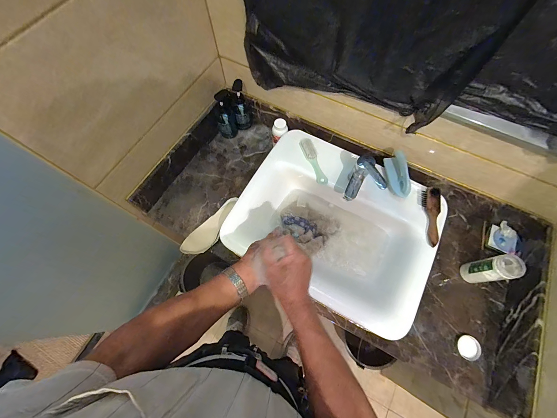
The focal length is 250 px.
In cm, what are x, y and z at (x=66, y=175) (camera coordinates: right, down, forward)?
(-48.5, -7.6, 56.4)

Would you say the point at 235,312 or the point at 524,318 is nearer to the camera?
the point at 524,318

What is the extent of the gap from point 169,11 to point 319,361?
2.668 ft

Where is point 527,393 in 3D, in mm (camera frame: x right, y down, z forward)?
(547, 404, 541)

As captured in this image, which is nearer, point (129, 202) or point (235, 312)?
point (129, 202)

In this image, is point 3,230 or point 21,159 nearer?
point 21,159

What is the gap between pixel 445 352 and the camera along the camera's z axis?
0.645 meters

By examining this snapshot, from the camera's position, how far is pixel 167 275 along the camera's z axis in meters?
1.241

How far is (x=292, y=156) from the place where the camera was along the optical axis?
762 millimetres

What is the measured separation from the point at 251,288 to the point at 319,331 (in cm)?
15.2

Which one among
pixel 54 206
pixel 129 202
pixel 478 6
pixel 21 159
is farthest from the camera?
pixel 129 202

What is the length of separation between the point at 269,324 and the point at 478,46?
131.5cm

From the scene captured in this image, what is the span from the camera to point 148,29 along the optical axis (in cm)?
57.8

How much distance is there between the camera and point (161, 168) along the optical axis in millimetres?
766

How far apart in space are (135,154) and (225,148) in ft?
0.998

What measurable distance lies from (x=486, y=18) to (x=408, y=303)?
581 millimetres

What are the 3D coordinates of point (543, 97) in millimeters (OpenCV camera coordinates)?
(483, -203, 449)

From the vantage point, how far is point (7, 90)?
0.401m

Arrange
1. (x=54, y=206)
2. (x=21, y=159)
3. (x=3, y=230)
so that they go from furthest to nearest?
(x=54, y=206)
(x=3, y=230)
(x=21, y=159)

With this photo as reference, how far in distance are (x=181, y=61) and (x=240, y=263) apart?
0.578 m

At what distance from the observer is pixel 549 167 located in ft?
1.875

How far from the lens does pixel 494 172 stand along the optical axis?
0.659 m

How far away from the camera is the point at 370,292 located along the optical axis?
25.63 inches
